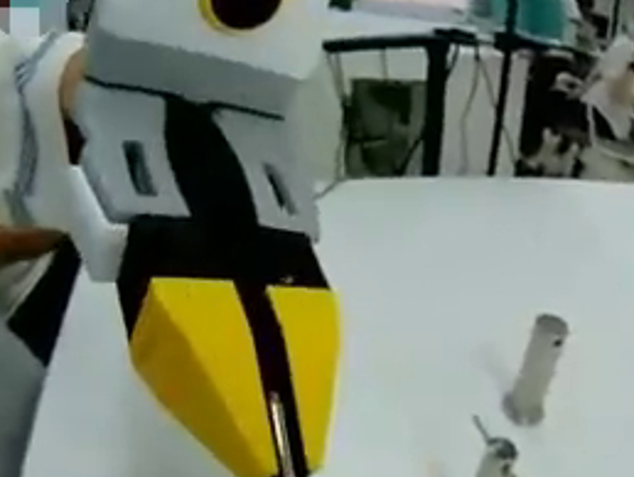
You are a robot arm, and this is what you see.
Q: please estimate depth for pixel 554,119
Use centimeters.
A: 236.8 cm, roughly.
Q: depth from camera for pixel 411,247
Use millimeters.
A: Maybe 452 mm.
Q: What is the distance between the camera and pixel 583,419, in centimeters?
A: I'd estimate 27.0 cm.
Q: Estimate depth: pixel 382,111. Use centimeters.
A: Somewhere near 233.7 cm.
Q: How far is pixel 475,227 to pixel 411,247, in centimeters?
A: About 8.6 cm.
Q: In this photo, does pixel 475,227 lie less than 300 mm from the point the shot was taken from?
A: no
